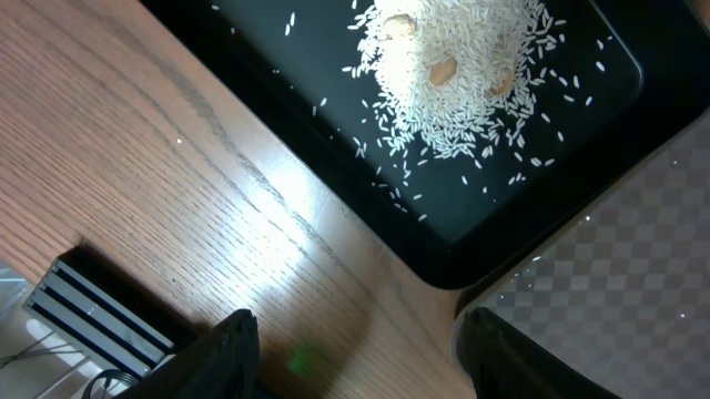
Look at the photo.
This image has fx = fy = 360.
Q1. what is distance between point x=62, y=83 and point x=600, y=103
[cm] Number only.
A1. 34.4

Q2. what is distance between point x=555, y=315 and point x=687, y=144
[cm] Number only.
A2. 13.9

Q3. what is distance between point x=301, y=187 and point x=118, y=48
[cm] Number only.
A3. 14.6

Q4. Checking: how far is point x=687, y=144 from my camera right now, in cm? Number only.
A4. 22.1

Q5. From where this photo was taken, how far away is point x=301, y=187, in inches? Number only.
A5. 9.8

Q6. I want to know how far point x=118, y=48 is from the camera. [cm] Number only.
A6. 22.7

